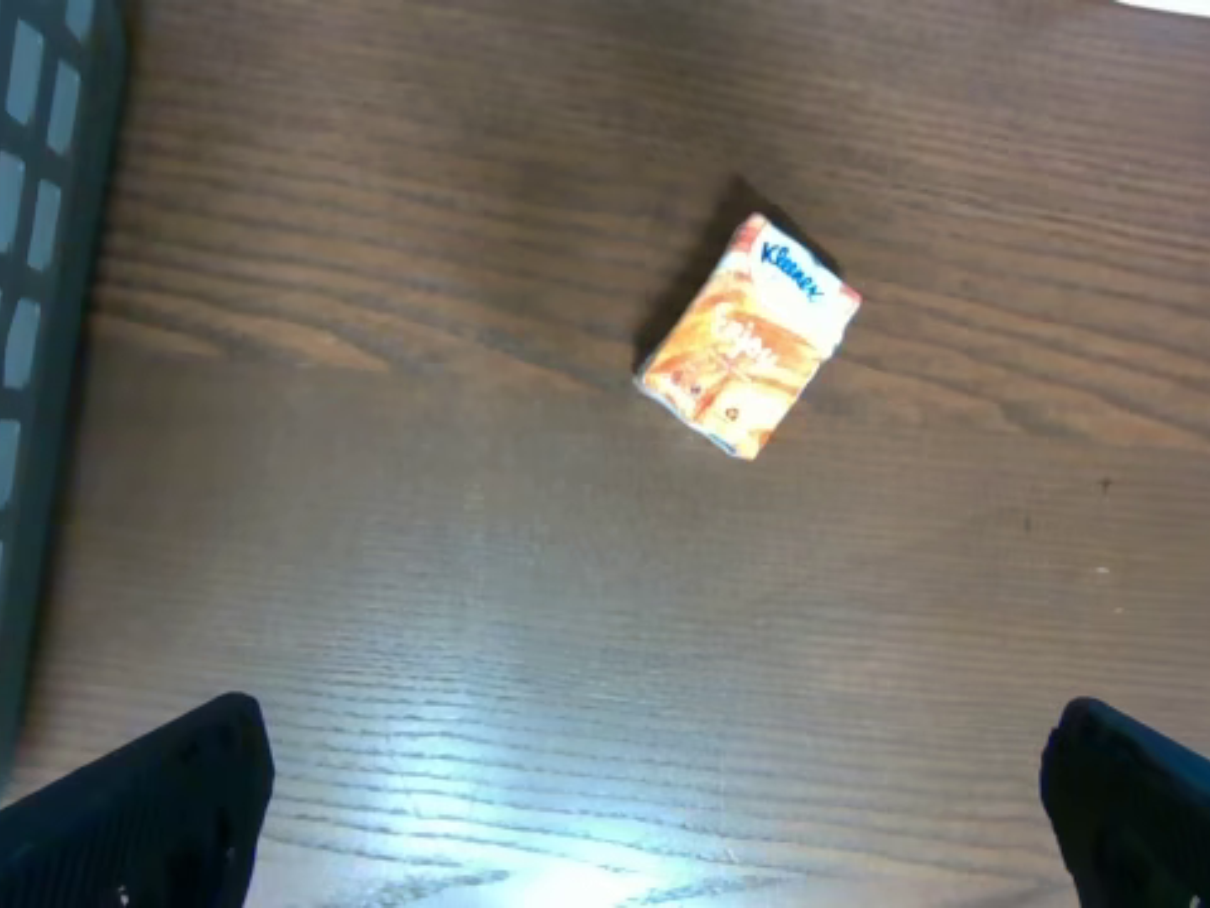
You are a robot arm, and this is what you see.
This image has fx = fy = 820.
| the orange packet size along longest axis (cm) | 7 |
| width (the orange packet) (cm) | 5 |
